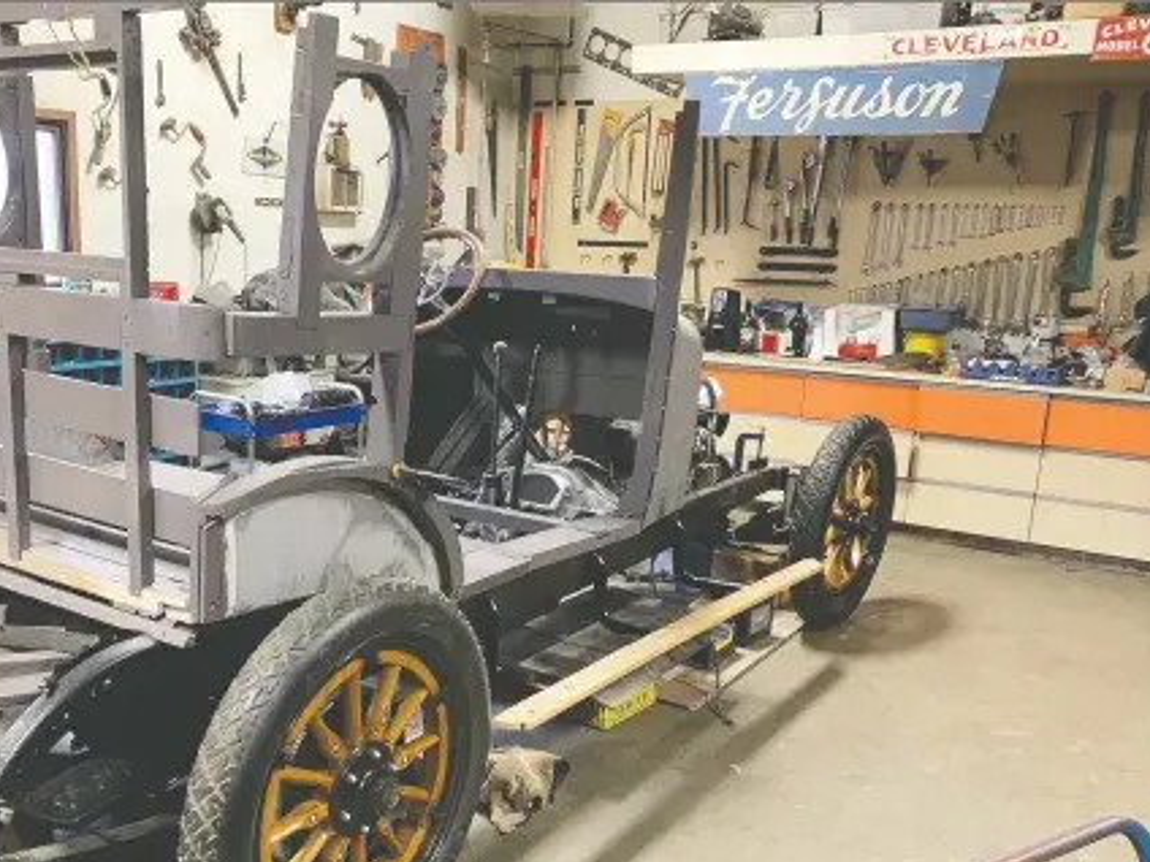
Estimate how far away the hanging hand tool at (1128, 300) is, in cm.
635.7
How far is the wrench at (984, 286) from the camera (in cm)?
674.6
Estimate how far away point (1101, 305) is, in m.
6.402
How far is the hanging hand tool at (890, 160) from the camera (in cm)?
685.9
